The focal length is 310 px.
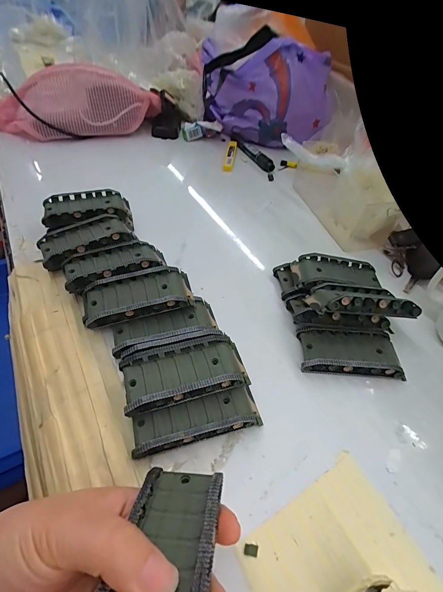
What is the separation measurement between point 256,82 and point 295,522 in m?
0.62

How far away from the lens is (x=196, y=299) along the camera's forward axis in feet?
1.02

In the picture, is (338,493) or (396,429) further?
(396,429)

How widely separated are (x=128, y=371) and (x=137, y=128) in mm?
521

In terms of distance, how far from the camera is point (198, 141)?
0.61 metres

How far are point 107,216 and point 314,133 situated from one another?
0.46 meters

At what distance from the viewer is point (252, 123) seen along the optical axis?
58.4cm

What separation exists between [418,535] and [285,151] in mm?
597

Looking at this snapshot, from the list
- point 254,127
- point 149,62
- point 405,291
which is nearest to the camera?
point 405,291

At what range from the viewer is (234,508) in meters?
0.21

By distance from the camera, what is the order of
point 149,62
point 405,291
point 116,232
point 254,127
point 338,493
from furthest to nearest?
point 149,62
point 254,127
point 405,291
point 116,232
point 338,493

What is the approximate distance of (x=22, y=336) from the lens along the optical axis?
282 mm

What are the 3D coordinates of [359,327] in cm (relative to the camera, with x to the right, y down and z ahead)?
(13.3, 3.1, 30.0)

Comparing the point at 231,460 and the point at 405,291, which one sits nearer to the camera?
the point at 231,460

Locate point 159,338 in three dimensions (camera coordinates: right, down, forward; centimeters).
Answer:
(-5.4, 3.7, 27.4)

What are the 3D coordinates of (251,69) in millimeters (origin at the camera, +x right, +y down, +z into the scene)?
(51, -389, 537)

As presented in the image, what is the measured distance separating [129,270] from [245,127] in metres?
0.43

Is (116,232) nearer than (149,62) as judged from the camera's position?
Yes

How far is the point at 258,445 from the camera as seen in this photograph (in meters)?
0.24

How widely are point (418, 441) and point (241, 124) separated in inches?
22.57

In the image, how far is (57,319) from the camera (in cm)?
28.8

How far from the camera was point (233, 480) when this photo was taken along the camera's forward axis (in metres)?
0.22

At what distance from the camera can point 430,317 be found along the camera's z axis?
13.13 inches
